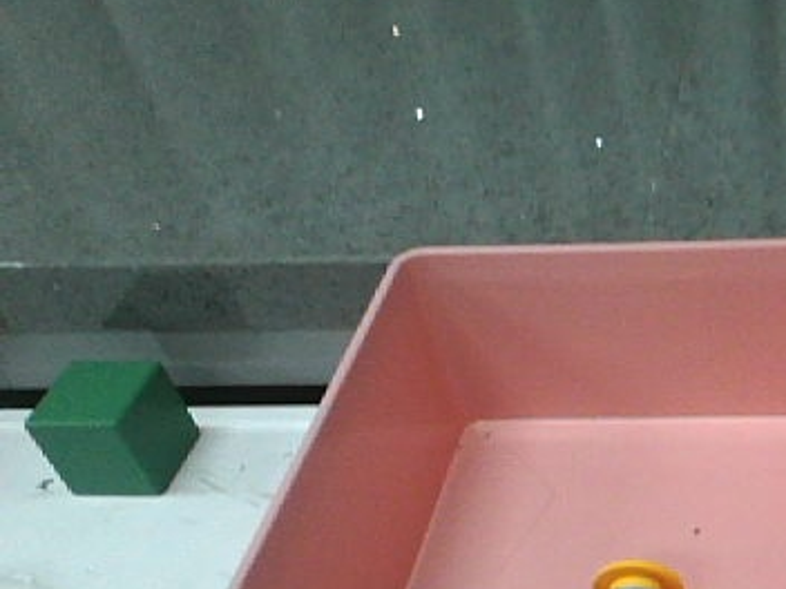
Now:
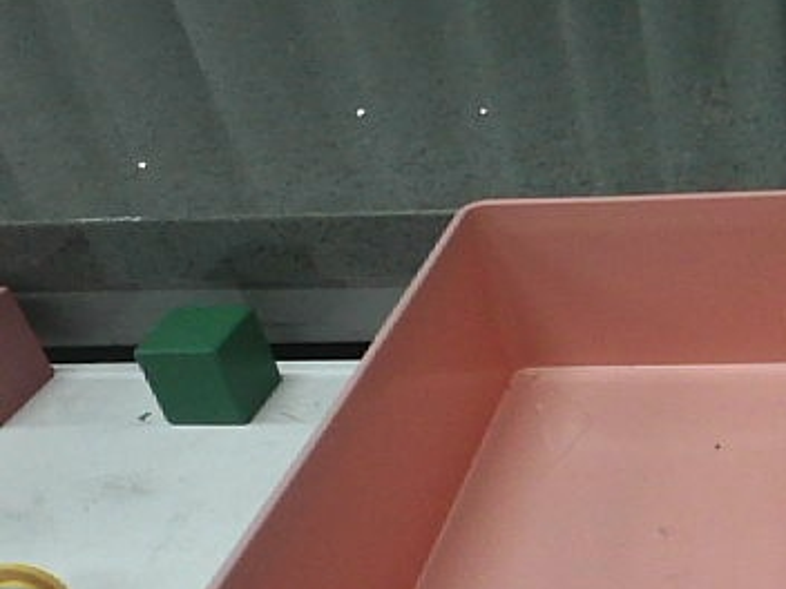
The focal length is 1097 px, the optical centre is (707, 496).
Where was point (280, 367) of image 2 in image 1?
[197, 417]
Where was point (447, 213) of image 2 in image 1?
[380, 261]
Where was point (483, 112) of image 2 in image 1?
[419, 115]
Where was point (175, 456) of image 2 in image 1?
[80, 539]
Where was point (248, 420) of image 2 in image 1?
[163, 490]
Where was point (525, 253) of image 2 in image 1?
[473, 305]
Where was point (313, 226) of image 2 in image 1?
[226, 272]
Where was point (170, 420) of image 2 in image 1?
[74, 492]
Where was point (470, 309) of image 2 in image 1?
[410, 377]
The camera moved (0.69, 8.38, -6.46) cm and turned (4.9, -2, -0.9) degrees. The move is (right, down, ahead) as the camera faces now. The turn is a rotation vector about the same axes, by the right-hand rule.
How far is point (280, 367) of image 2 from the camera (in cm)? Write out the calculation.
In image 1: (197, 417)
Lens distortion: small
Without the rotation = (197, 417) rotated by (-4.9, 2, 0.9) degrees = (245, 504)
Disparity in y = 504 - 367 = 137 px
Pixels from centre = 504 - 496 = 8 px
Depth = (focal length · move down - pixels from centre · move ahead) / disparity = (1097 · 8.38 - 8 · (-6.46)) / 137 = (9192.86 - (-51.68)) / 137 = 9244.54 / 137 = 67.5 cm
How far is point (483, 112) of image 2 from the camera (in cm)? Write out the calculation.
In image 1: (419, 115)
Lens distortion: small
Without the rotation = (419, 115) rotated by (-4.9, 2, 0.9) degrees = (471, 216)
Disparity in y = 216 - 112 = 104 px
Pixels from centre = 216 - 496 = -280 px
Depth = (focal length · move down - pixels from centre · move ahead) / disparity = (1097 · 8.38 - (-280) · (-6.46)) / 104 = (9192.86 - 1808.8) / 104 = 7384.06 / 104 = 71.0 cm
